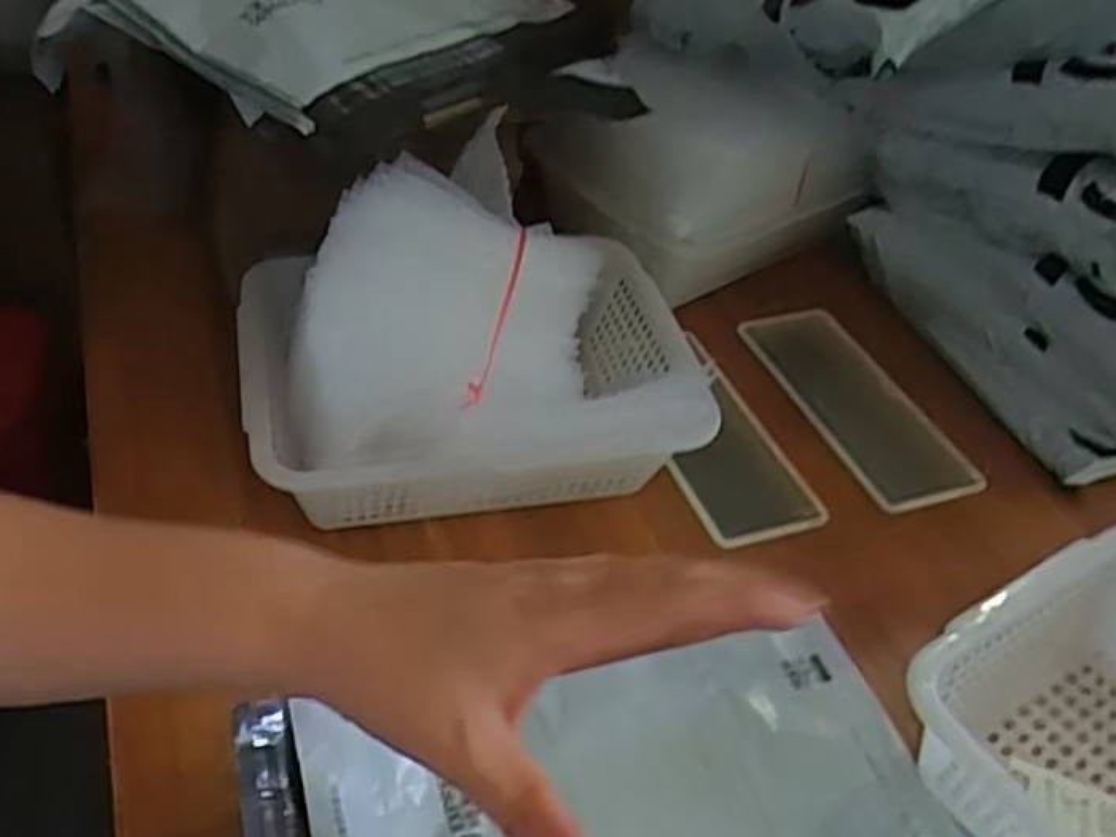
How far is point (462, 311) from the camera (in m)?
0.656
